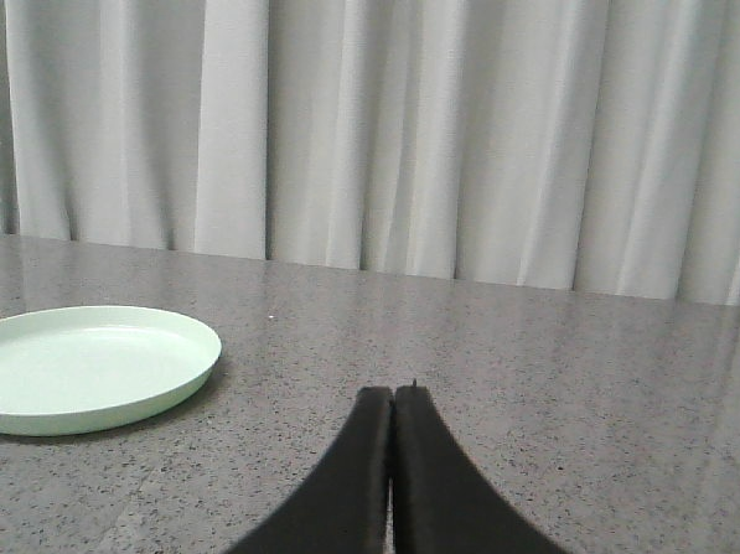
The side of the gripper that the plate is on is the left.
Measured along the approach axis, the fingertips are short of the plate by 287 millimeters.
